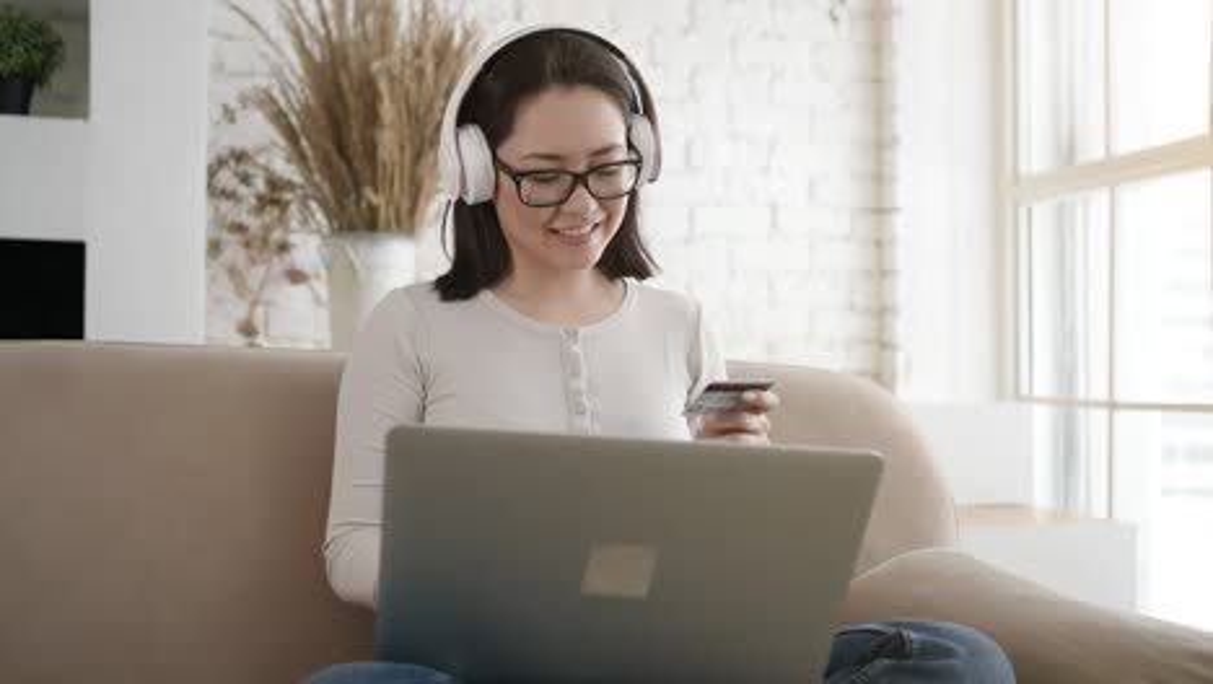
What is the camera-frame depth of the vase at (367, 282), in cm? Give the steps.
Edge pixels: (344, 232), (344, 350)
Actual size parallel to the image plane ≈ 19.4 cm
Size in pixels = 350 - 232 = 118 px
Focal length ≈ 1490 px
Depth = focal length × actual size / size in pixels = 1490 × 19.4 / 118 = 245.0 cm
